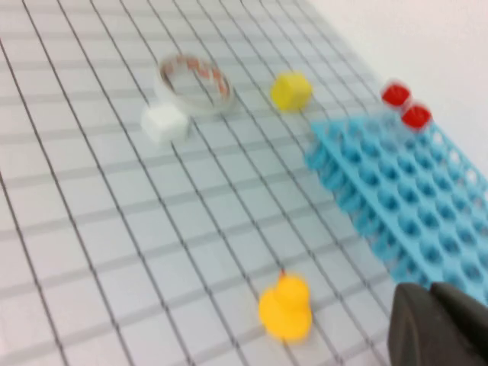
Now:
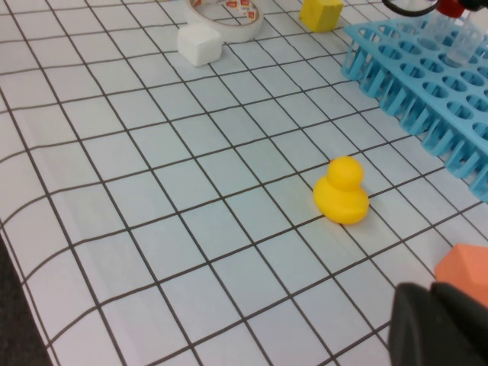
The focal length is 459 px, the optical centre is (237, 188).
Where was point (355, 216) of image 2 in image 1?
[297, 335]
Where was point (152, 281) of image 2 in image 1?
out of view
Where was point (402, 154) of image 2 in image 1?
[349, 259]
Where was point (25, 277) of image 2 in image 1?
out of view
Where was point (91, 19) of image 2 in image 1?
[52, 82]
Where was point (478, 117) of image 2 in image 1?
[425, 236]
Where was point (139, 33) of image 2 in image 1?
[102, 103]
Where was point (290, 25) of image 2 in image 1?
[259, 100]
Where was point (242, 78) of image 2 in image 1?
[202, 160]
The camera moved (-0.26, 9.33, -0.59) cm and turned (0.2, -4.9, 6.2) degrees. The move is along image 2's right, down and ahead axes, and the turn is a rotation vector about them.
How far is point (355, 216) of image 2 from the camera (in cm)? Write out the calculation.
Same point in image 1: (297, 335)
Lens distortion: small
Without the rotation = (297, 335) rotated by (-0.2, 4.9, -6.2) degrees = (354, 330)
Parallax in y = 330 − 216 = 114 px
Pixels from centre = 330 − 188 = 142 px
Depth = (focal length × move down − pixels from centre × move ahead) ÷ parallax = (459 × 9.33 − 142 × (-0.59)) ÷ 114 = (4282.47 − (-83.78)) ÷ 114 = 4366.25 ÷ 114 = 38.3 cm
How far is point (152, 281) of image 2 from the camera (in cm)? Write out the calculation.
Same point in image 1: out of view, so can't triangulate
Depth by eye ≈ 31.6 cm
